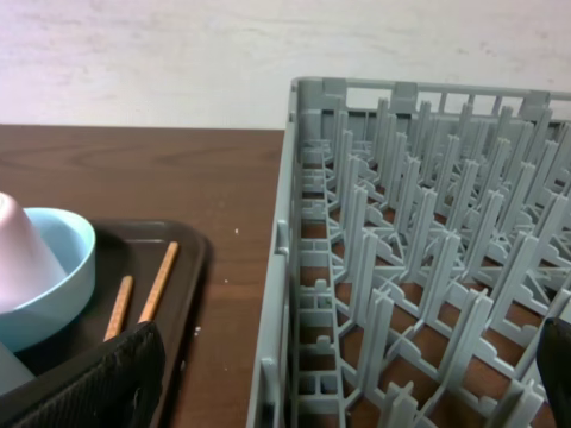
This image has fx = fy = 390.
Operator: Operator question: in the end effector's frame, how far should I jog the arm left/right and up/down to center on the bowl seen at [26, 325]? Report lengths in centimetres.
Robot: Left: 20 centimetres, down: 10 centimetres.
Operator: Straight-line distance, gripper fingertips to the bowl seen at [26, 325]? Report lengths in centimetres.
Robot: 25 centimetres.
